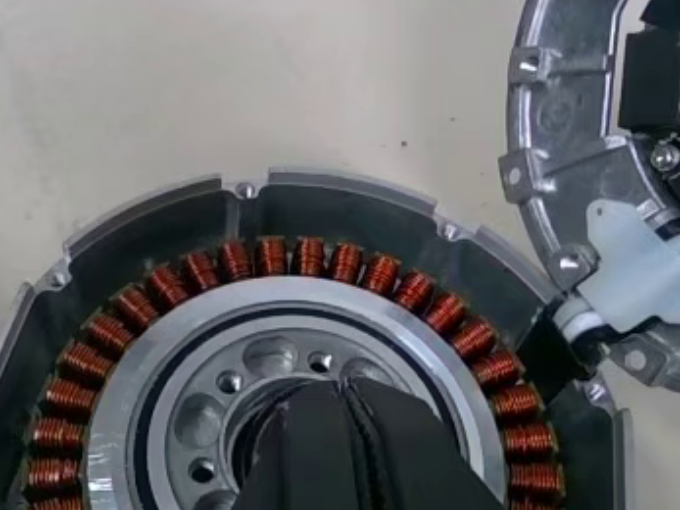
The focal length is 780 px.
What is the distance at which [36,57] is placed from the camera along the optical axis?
0.569 feet

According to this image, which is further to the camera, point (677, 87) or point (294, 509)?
point (677, 87)

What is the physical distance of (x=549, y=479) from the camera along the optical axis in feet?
0.377

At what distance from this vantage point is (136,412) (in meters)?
0.111

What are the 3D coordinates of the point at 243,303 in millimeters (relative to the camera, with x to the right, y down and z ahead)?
(-15, 8, 123)

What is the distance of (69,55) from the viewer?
175 mm

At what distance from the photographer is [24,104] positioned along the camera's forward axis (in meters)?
0.165

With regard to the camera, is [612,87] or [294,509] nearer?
[294,509]

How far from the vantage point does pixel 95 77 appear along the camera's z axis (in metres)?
0.172

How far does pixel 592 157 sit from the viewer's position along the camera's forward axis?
124mm

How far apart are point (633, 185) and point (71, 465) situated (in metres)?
0.092

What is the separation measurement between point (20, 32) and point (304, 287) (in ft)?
0.339

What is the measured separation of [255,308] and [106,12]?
0.099m

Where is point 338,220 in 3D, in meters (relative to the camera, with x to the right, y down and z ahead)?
(-0.001, -0.006, 0.136)

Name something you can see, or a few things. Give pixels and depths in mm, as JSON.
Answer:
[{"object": "motor housing", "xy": [124, 434], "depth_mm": 109}]

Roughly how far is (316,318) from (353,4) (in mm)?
100

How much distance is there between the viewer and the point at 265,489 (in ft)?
0.235

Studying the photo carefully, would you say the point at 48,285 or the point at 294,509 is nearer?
the point at 294,509
